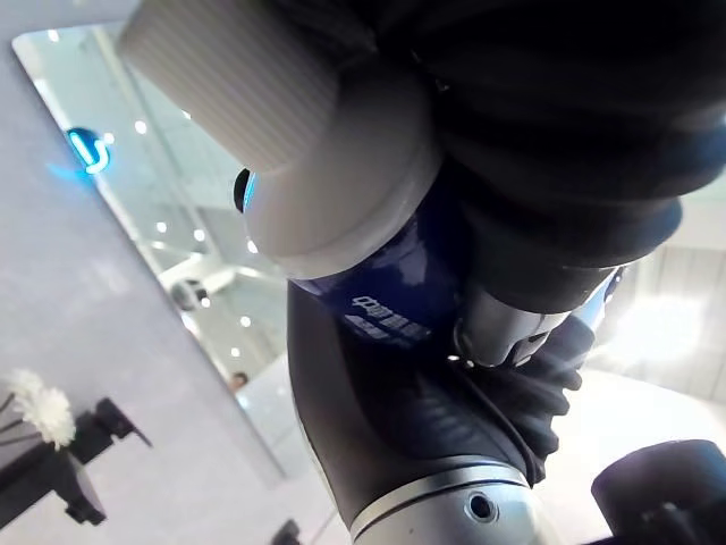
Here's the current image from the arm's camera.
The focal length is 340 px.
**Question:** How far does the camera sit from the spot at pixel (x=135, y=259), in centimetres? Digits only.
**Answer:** 41.7

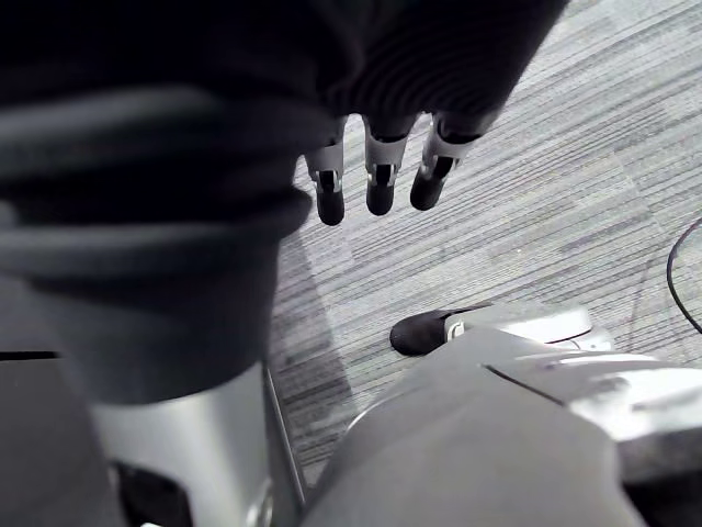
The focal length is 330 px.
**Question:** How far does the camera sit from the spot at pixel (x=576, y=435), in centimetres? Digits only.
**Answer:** 8.5

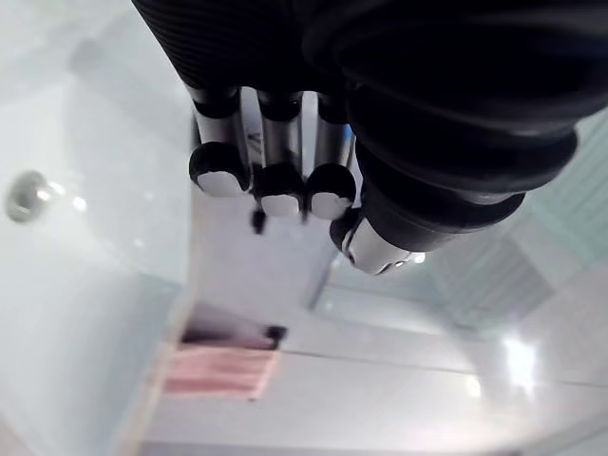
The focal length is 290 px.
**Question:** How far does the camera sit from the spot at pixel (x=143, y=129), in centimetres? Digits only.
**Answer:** 31.1

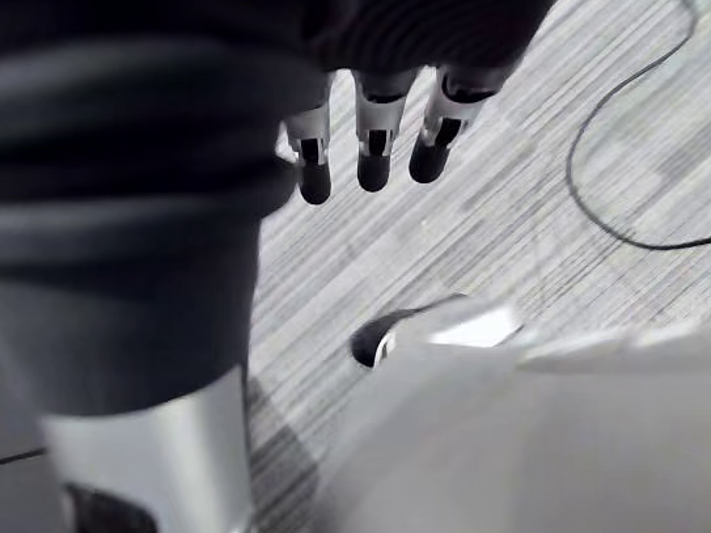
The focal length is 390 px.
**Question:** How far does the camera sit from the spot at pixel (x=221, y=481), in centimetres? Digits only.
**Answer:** 6.1

